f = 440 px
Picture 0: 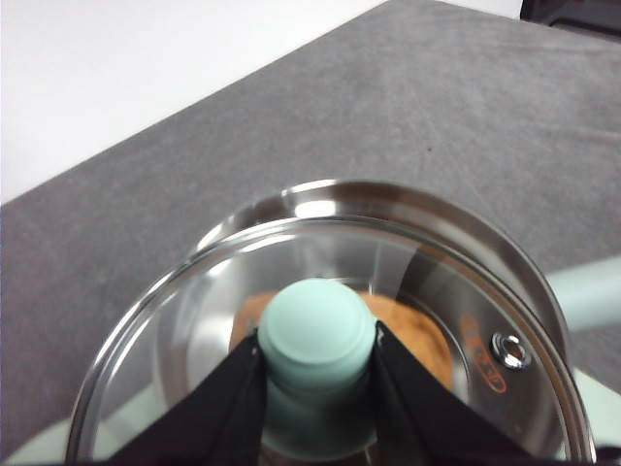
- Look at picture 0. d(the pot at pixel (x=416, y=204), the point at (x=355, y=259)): 4.5cm
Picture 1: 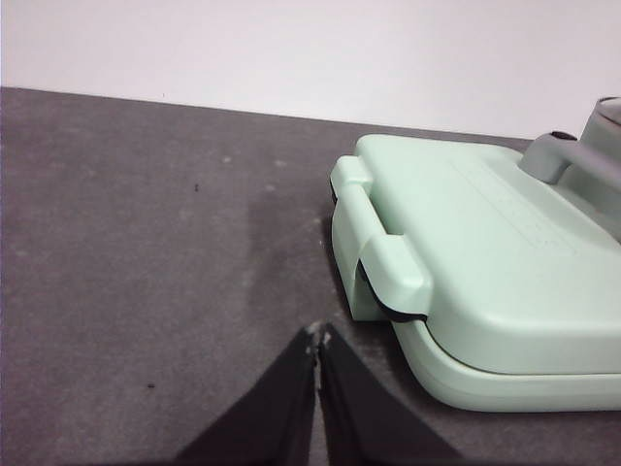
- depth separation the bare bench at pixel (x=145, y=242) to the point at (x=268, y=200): 9.4cm
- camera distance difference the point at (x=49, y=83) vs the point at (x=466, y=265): 39.4cm
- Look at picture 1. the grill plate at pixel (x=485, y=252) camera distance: 25.1cm
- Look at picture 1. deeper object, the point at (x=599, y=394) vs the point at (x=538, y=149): the point at (x=538, y=149)
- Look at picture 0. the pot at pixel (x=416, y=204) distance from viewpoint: 20.8cm
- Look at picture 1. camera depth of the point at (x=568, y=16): 68.9cm
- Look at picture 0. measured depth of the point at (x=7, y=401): 30.5cm
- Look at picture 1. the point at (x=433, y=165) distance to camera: 35.7cm
